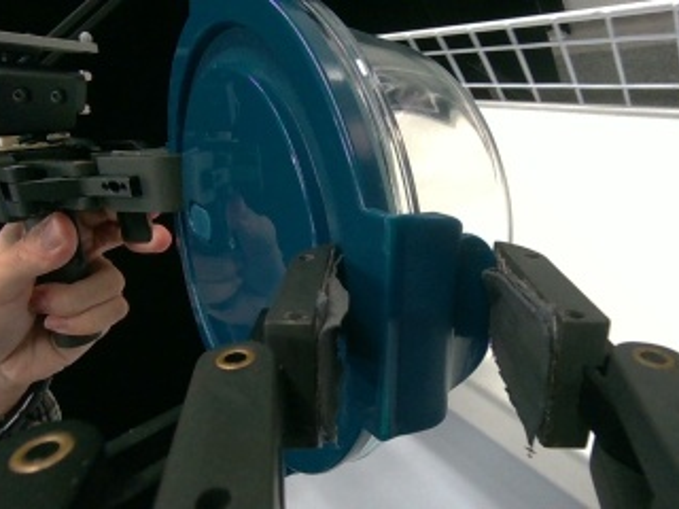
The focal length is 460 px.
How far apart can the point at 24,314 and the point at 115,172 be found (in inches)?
4.15

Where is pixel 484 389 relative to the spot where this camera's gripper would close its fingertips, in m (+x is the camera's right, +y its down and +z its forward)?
(0.102, 0.104, 0.259)

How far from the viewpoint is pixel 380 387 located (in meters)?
0.09

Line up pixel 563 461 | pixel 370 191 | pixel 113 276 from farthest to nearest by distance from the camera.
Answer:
pixel 563 461
pixel 113 276
pixel 370 191

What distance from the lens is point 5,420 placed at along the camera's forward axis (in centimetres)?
29.1

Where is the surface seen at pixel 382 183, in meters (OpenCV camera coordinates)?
(0.009, -0.014, 0.090)

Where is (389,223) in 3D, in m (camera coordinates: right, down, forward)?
(0.009, -0.005, 0.080)

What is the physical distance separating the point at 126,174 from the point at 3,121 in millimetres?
81

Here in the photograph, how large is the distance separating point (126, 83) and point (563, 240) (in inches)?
39.24

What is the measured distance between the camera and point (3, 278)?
22.2 centimetres

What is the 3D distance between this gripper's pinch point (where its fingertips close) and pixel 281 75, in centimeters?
5.9

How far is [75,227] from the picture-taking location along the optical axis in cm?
23.4

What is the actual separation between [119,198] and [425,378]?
0.529 ft

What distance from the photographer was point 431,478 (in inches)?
14.48

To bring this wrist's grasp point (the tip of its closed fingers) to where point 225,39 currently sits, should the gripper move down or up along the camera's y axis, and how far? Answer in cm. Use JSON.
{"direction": "up", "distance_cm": 7.4}

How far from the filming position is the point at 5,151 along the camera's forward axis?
223mm

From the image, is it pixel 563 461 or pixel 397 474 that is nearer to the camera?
pixel 563 461

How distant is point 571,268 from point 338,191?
35.4cm

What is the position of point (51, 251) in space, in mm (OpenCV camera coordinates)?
(-123, -1, 208)

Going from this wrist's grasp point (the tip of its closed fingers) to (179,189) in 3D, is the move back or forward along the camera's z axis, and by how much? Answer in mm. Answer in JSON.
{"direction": "forward", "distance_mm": 85}

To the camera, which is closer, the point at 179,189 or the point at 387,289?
the point at 387,289

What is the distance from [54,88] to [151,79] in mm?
929

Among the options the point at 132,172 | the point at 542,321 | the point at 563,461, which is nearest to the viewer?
the point at 542,321

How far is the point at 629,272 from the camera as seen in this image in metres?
0.35

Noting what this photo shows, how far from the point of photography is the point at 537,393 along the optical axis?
7.0 centimetres

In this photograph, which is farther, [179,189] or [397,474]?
[397,474]

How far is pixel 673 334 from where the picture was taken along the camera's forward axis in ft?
1.01
